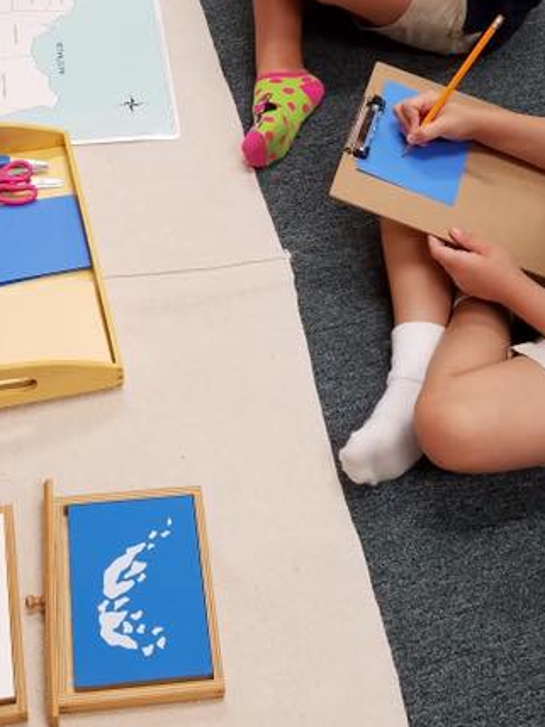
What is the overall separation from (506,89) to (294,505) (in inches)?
24.4

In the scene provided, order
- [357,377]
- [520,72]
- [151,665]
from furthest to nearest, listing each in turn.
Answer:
1. [520,72]
2. [357,377]
3. [151,665]

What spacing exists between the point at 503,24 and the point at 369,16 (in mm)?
167

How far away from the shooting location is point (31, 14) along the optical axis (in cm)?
143

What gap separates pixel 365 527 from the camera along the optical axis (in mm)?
1131

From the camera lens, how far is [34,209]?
1.24 meters

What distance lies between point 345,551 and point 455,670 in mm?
129

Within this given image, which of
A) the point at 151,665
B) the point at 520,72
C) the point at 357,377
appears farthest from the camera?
the point at 520,72

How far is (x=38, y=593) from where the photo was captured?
1056mm

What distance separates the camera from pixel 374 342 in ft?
4.09

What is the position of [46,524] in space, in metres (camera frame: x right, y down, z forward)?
(-0.19, 0.13, 1.07)

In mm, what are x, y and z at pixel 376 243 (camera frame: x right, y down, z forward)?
(107, -125, 1318)

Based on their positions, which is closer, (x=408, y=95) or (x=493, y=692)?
(x=493, y=692)

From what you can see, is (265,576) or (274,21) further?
(274,21)

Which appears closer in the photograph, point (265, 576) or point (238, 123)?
point (265, 576)

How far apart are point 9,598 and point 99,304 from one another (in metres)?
0.29

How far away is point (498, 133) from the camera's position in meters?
1.24

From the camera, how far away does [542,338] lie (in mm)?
1195

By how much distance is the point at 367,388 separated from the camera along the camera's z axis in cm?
121

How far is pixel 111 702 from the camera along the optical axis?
39.4 inches

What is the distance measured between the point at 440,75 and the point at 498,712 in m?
0.73

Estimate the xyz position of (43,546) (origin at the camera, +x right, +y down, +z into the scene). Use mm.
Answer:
(-190, 150, 1075)

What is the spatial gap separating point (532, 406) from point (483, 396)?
0.14ft
